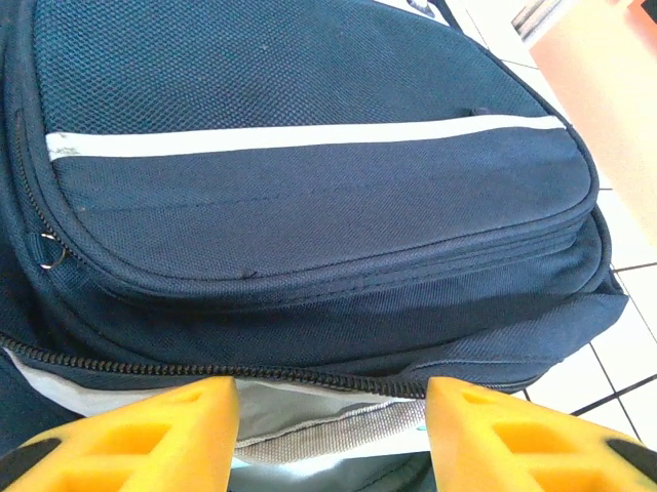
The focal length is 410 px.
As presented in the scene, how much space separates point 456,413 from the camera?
0.075 metres

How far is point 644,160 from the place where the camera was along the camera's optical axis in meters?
0.527

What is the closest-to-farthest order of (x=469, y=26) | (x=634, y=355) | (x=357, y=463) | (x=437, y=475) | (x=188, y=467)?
1. (x=188, y=467)
2. (x=437, y=475)
3. (x=357, y=463)
4. (x=634, y=355)
5. (x=469, y=26)

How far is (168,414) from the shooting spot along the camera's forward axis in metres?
0.073

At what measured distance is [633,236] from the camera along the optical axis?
1.520 feet

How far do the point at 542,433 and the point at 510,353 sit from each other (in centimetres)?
8.3

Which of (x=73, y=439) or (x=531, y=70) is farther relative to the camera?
(x=531, y=70)

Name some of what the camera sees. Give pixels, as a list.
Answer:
- zipper (206, 370)

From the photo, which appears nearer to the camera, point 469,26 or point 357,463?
point 357,463

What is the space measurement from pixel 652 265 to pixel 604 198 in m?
0.091

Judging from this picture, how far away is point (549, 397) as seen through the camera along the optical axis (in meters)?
0.295

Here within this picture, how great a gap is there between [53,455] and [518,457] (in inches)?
2.76

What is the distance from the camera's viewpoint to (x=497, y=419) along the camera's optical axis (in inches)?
2.79

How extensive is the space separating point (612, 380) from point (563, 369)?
0.187ft

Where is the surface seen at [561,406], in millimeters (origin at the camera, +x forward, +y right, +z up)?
(295, 172, -116)

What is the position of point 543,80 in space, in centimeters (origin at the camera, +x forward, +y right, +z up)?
(55.6, 30.0, 23.2)

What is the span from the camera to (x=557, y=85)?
2.030 feet

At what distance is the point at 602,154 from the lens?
566mm
